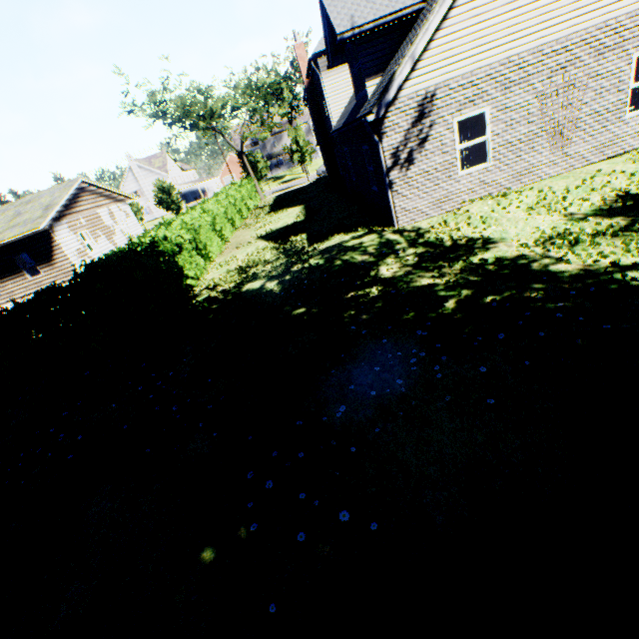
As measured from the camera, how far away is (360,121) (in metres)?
9.20

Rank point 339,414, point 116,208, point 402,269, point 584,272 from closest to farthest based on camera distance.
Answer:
point 339,414 < point 584,272 < point 402,269 < point 116,208

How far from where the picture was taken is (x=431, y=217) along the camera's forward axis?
34.3 feet

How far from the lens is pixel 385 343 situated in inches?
219

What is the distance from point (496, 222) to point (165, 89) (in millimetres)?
30484

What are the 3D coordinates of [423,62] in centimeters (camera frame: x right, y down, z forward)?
(279, -687, 854)

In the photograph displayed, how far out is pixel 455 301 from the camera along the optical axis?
19.5ft

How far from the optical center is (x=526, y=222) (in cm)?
788

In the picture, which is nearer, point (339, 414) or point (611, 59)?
point (339, 414)

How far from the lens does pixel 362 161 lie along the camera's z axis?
12969mm

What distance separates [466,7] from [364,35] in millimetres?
2629

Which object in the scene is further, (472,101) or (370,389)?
(472,101)

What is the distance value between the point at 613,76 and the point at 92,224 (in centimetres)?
2798

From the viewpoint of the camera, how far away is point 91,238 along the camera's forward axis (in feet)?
72.7

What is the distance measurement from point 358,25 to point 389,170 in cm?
385

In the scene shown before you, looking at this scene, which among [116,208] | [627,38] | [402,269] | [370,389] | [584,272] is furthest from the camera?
[116,208]

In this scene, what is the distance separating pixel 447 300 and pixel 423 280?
122 cm

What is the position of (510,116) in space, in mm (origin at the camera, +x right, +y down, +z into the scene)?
(5545, -5892, 9266)

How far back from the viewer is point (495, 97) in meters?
9.02

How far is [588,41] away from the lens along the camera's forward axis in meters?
8.57

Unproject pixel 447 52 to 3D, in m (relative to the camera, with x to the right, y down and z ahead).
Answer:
(3.40, -7.09, 8.48)

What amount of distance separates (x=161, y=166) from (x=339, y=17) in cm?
6889

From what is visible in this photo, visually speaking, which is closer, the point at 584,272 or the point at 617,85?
the point at 584,272
